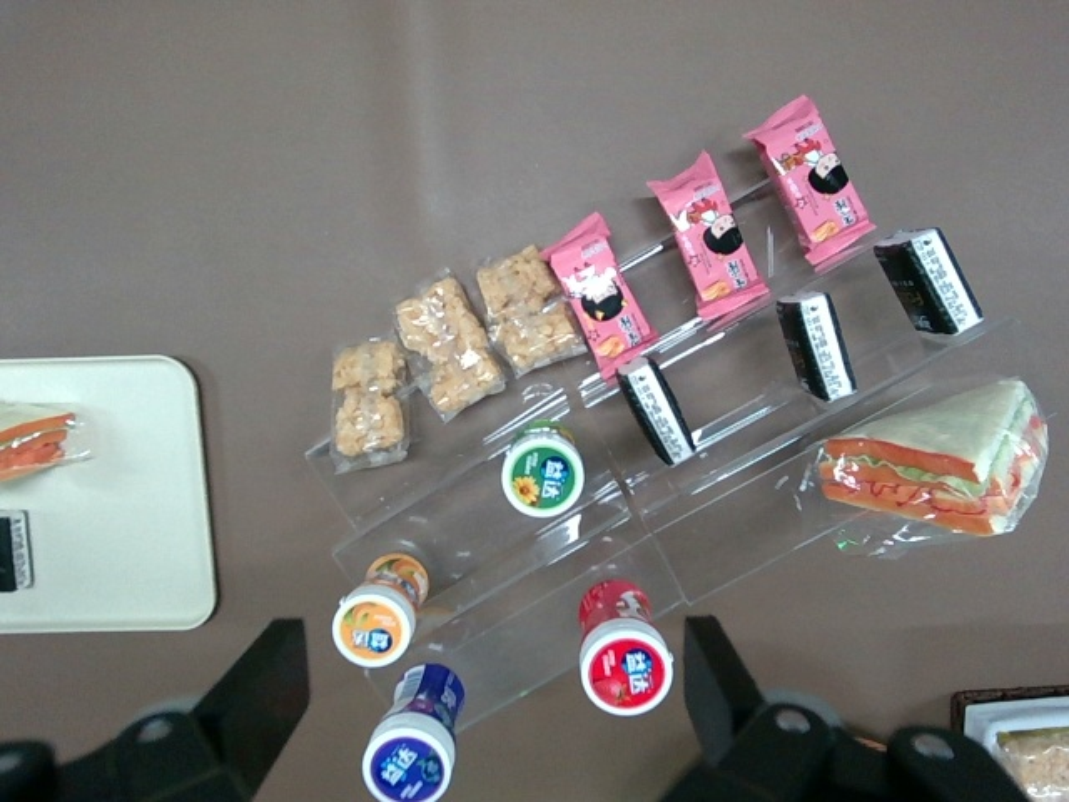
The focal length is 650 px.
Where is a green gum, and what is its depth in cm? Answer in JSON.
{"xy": [545, 473], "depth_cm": 43.2}
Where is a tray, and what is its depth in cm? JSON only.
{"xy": [149, 500], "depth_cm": 61.4}
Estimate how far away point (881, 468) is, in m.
0.39
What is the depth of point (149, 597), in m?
0.62
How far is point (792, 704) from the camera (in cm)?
9.9
